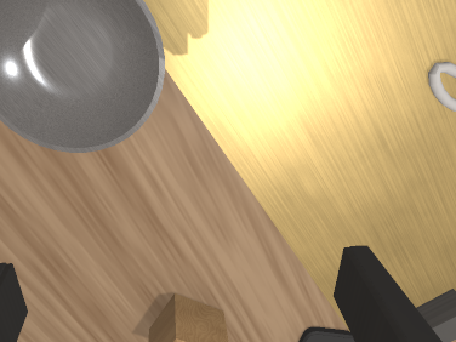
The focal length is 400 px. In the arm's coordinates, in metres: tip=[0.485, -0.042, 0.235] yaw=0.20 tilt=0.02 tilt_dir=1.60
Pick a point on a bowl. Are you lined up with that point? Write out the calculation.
Bowl: pixel (63, 51)
Where the gripper would land: (172, 102)
Offset right in the picture ≈ -0.059 m
Offset up in the picture ≈ 0.034 m
Picture right, in the arm's axes = (cos(yaw), sin(yaw)) = (cos(0.20), sin(0.20)) = (0.980, 0.199)
Picture up, in the arm's axes = (-sin(yaw), cos(yaw)) = (-0.199, 0.980)
Move = offset right * picture right + offset up * picture up = -0.059 * (0.980, 0.199) + 0.034 * (-0.199, 0.980) = (-0.065, 0.022) m
Target = tip + move = (0.485, -0.042) + (-0.065, 0.022) = (0.420, -0.020) m
Length of the move = sqrt((-0.065)^2 + 0.022^2) = 0.069 m
Lined up (within 0.02 m)? 0.069 >= 0.02, so no
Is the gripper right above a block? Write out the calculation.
Block: pixel (449, 317)
Where the gripper would land: (172, 102)
Offset right in the picture ≈ 0.215 m
Offset up in the picture ≈ -0.179 m
Picture right, in the arm's axes = (cos(yaw), sin(yaw)) = (cos(0.20), sin(0.20)) = (0.980, 0.199)
Picture up, in the arm's axes = (-sin(yaw), cos(yaw)) = (-0.199, 0.980)
Move = offset right * picture right + offset up * picture up = 0.215 * (0.980, 0.199) + (-0.179) * (-0.199, 0.980) = (0.246, -0.133) m
Target = tip + move = (0.485, -0.042) + (0.246, -0.133) = (0.731, -0.175) m
Length of the move = sqrt(0.246^2 + (-0.133)^2) = 0.280 m
Lined up (within 0.02 m)? 0.280 >= 0.02, so no
